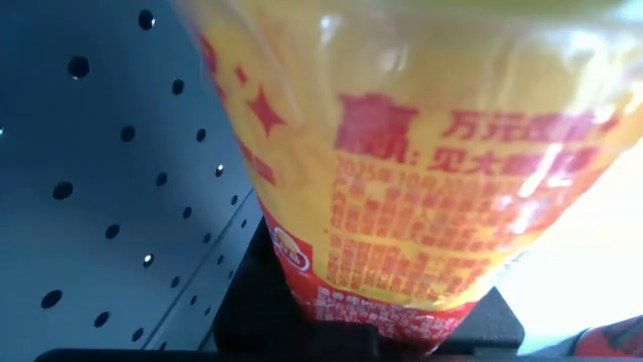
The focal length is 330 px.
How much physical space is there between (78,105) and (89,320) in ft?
0.269

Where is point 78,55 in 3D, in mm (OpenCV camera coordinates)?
(-66, -35, 90)

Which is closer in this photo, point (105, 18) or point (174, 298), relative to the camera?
point (105, 18)

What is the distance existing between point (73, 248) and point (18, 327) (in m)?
0.026

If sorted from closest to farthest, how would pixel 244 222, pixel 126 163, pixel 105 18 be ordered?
pixel 105 18 < pixel 126 163 < pixel 244 222

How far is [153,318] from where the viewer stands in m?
0.159

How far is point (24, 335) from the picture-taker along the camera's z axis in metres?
0.103

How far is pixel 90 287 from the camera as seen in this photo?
120 mm

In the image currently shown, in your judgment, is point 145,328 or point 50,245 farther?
point 145,328

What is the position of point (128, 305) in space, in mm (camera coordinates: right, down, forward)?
(-82, 51, 140)

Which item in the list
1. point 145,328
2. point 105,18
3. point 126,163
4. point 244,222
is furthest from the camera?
point 244,222

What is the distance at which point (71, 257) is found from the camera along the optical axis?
109 millimetres

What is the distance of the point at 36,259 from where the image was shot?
9.8 cm

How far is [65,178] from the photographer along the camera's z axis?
0.098 metres

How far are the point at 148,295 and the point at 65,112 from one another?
9.2 cm

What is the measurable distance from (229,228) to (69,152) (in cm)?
10.5

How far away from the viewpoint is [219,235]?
0.186 metres

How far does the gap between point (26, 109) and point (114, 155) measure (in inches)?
1.15

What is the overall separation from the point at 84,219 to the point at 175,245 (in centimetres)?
5.1

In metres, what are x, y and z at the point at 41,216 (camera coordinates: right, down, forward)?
(-0.080, 0.009, 0.095)

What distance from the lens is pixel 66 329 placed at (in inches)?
4.58

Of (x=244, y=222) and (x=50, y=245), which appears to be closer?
(x=50, y=245)

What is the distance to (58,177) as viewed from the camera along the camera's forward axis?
0.314ft
